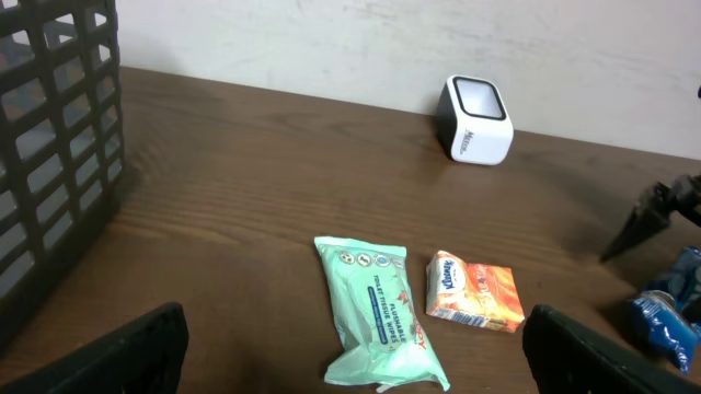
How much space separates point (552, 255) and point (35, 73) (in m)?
0.453

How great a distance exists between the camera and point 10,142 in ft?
0.571

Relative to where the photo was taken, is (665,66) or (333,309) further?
(665,66)

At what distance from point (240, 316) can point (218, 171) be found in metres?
0.184

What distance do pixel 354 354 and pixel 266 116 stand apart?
36.9 centimetres

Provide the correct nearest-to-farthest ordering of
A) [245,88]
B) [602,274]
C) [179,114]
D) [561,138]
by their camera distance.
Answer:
[602,274], [179,114], [245,88], [561,138]

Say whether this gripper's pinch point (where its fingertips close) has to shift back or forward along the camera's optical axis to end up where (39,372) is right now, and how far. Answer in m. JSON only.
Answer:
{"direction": "back", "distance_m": 0.033}

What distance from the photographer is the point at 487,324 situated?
11.17 inches

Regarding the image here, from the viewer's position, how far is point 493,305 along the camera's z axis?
279 mm

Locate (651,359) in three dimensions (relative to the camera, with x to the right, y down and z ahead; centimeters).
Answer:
(25.7, 13.9, 30.4)

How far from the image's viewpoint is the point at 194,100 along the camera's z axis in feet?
1.638

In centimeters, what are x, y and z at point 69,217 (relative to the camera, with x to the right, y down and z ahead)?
(-19.8, 1.3, 24.5)

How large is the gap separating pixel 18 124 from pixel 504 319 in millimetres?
332

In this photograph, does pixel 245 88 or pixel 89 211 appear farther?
pixel 245 88

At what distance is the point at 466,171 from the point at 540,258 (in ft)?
0.526

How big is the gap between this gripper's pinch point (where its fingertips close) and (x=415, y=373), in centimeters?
16.6

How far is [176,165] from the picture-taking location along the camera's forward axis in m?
0.380

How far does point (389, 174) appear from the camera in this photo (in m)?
0.448

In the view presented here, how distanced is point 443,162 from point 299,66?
27.3 cm

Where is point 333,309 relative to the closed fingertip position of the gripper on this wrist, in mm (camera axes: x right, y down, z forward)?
(-14, 51, 174)

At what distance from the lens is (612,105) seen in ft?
2.082

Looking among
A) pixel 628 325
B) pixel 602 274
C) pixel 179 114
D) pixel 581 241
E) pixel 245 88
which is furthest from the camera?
pixel 245 88

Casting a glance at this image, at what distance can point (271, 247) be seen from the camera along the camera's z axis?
12.50 inches

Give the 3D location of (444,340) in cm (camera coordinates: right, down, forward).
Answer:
(7.1, 11.2, 27.8)

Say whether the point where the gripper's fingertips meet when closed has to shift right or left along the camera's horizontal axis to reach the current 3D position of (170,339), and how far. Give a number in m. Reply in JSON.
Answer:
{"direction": "left", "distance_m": 0.047}

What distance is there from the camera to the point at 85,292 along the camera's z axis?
0.825ft

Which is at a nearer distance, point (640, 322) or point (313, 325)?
point (313, 325)
